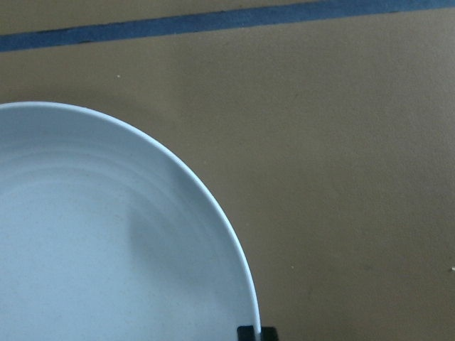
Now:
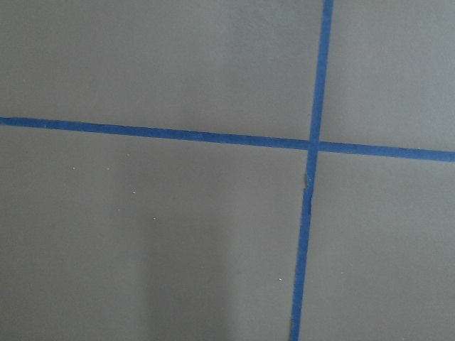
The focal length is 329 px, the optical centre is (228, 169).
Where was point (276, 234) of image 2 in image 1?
[430, 179]
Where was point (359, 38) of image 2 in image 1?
out of view
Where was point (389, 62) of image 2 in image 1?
out of view
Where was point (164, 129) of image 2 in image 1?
[180, 17]
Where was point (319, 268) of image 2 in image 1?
out of view
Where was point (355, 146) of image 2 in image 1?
out of view
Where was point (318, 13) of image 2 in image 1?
out of view
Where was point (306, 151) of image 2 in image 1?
out of view
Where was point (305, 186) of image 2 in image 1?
out of view
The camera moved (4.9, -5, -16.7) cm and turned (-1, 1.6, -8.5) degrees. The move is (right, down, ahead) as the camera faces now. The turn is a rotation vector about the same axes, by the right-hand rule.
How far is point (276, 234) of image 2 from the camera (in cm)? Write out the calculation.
Match in image 1: (430, 179)
Lens distortion: small
Corrected for the turn = (430, 179) rotated by (1, -1.6, 8.5) degrees = (414, 202)
Disparity in x = 414 - 276 = 138 px
Pixels from centre = 414 - 228 = 186 px
Depth = (focal length * move right - pixels from centre * move ahead) / disparity = (329 * 4.9 - 186 * (-16.7)) / 138 = (1612.1 - (-3106.2)) / 138 = 4718.3 / 138 = 34.2 cm
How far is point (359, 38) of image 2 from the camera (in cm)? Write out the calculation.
Match in image 1: out of view, so can't triangulate
Depth ≈ 33.7 cm
